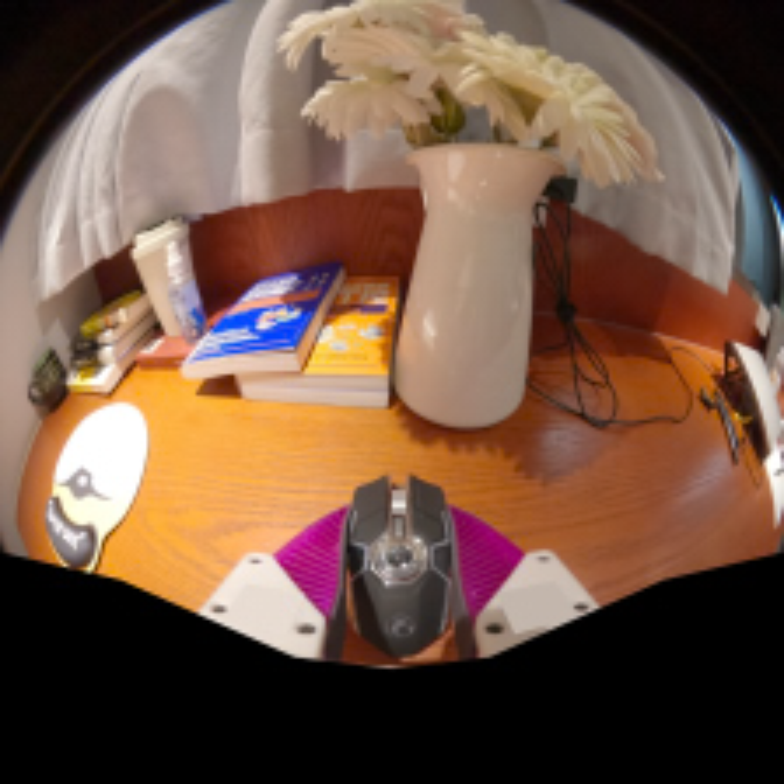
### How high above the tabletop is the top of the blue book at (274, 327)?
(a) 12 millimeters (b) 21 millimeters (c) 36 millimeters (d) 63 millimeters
d

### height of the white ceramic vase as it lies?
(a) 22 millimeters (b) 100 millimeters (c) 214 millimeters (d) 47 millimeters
c

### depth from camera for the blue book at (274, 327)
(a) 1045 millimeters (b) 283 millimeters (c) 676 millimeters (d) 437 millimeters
b

